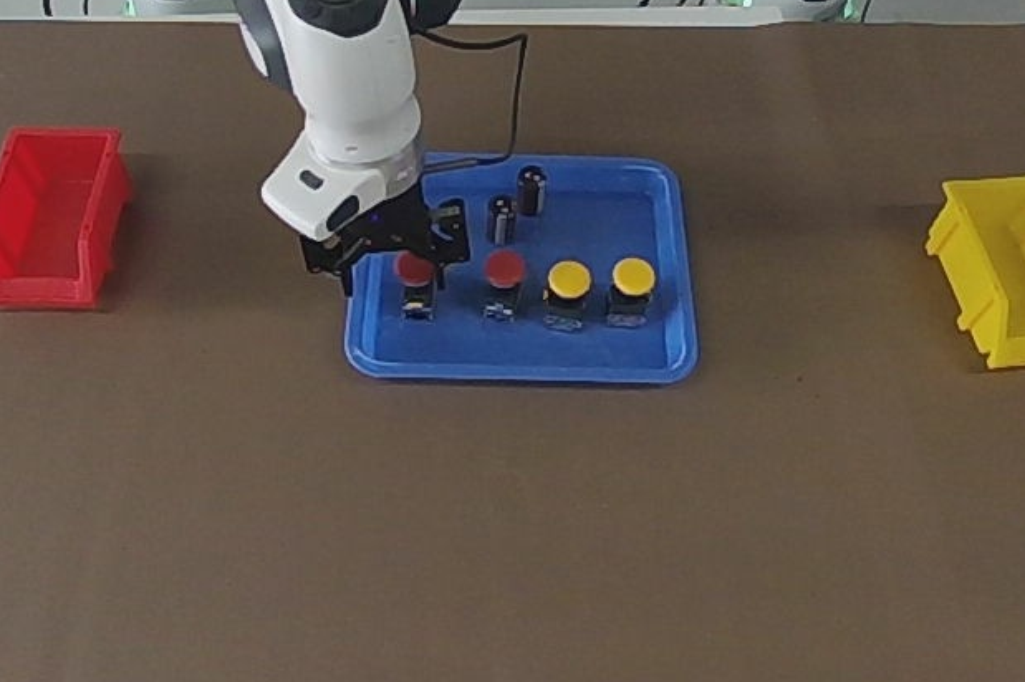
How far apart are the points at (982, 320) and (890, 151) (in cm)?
23.5
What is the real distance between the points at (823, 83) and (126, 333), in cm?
82.0
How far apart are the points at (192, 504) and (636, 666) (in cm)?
40.2
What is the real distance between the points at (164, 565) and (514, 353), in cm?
36.2
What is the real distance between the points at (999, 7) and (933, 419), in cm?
147.2
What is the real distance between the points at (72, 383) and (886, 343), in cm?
78.1
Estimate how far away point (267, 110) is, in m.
1.16
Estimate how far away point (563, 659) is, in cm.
82.4
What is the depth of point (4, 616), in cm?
83.6
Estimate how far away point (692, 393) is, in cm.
96.3
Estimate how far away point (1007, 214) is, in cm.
105.3
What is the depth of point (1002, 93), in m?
1.19
